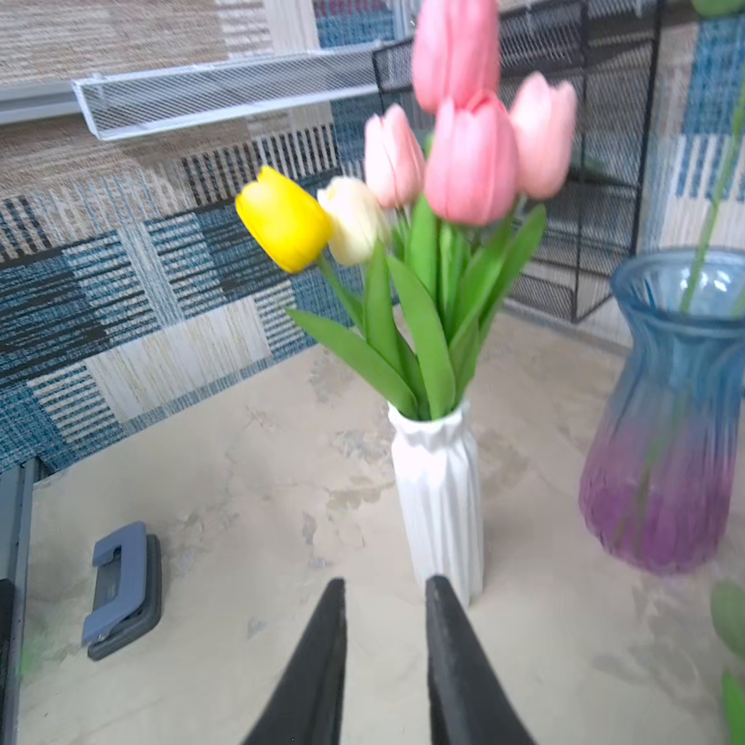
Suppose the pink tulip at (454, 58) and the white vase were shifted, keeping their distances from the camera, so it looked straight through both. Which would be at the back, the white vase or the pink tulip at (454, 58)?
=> the white vase
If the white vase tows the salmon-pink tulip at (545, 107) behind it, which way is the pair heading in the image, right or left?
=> left
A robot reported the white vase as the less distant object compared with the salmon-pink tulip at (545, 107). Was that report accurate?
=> no
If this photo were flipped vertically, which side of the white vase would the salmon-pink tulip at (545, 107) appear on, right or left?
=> right
